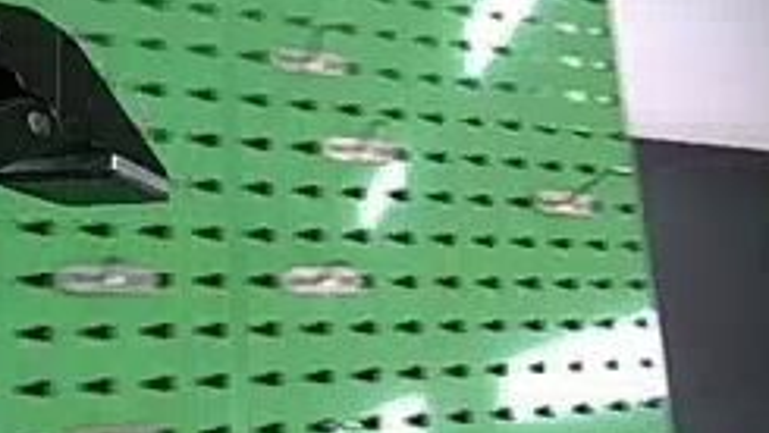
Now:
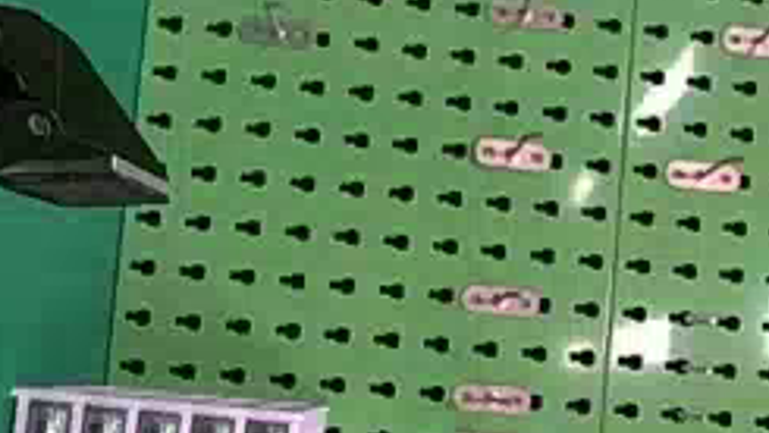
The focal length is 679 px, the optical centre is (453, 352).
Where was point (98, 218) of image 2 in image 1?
out of view
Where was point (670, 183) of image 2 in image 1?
[290, 291]
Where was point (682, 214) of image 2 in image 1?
[306, 321]
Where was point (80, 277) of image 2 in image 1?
out of view
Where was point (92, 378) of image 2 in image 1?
out of view
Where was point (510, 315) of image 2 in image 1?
out of view
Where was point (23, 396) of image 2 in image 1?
out of view
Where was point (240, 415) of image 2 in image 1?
out of view
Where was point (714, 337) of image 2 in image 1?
out of view
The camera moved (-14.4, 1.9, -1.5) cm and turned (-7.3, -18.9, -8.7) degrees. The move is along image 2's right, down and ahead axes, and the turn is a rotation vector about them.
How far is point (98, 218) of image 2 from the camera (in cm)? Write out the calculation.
Match in image 1: out of view, so can't triangulate
Depth by eye ~ 62.9 cm
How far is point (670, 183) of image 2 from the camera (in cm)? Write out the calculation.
Match in image 1: (290, 291)
Lens distortion: small
Without the rotation = (290, 291) rotated by (7.3, 18.9, 8.7) degrees = (533, 197)
Shift in x = 533 - 670 = -137 px
Pixels from centre = 533 - 453 = 80 px
Depth = (focal length * move right - pixels from centre * move ahead) / shift = (679 * (-14.4) - 80 * (-1.5)) / (-137) = (-9777.6 - (-120)) / (-137) = -9657.6 / (-137) = 70.5 cm
